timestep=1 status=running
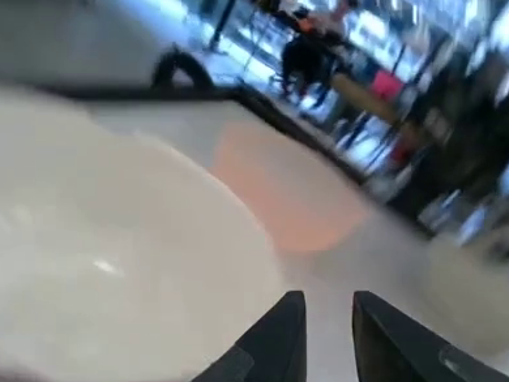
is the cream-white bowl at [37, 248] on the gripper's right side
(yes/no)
no
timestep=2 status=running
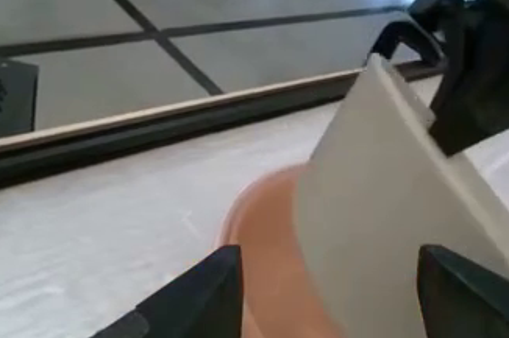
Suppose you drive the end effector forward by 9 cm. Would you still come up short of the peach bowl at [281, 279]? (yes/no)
yes
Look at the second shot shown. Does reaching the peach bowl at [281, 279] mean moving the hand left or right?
left
